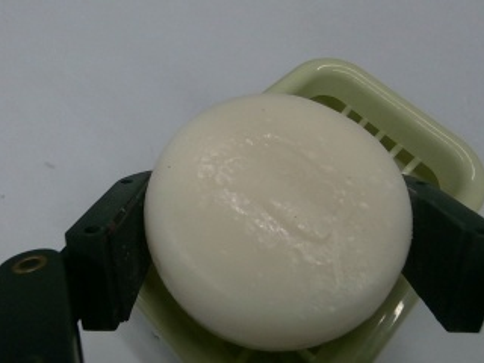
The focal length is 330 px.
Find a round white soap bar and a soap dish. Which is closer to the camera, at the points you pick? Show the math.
Round white soap bar: at (279, 209), depth ≈ 7.0 cm
Soap dish: at (431, 155), depth ≈ 12.4 cm
Comparison: 7.0 < 12.4
Closer to the camera: round white soap bar
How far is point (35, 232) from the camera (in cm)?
13.2
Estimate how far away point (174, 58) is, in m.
0.18
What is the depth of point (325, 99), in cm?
14.3
